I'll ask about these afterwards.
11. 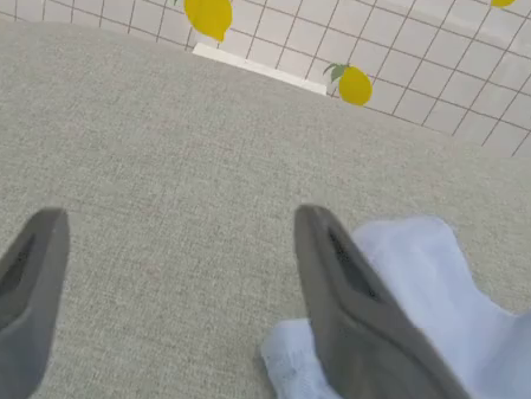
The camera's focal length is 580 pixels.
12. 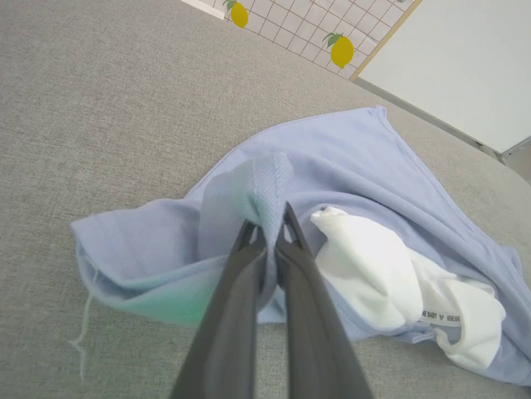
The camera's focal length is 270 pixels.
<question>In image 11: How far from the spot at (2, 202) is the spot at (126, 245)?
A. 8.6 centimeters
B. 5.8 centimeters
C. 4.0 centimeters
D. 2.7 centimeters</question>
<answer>B</answer>
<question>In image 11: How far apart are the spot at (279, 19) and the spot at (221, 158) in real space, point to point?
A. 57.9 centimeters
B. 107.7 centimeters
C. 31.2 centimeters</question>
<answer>A</answer>
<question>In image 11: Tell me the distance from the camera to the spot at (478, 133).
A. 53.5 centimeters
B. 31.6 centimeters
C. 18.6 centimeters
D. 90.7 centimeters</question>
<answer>D</answer>
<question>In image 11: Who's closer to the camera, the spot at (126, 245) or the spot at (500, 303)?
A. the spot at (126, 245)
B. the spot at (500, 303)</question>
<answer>A</answer>
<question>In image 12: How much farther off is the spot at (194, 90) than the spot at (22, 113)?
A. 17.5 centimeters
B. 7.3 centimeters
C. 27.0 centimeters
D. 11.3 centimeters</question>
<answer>B</answer>
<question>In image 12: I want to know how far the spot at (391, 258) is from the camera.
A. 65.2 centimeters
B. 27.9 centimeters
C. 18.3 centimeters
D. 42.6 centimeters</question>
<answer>C</answer>
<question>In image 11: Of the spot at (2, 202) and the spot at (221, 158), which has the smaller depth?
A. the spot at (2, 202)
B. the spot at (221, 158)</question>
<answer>A</answer>
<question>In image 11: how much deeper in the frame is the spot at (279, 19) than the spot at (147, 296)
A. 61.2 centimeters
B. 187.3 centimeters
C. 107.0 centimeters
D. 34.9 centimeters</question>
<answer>A</answer>
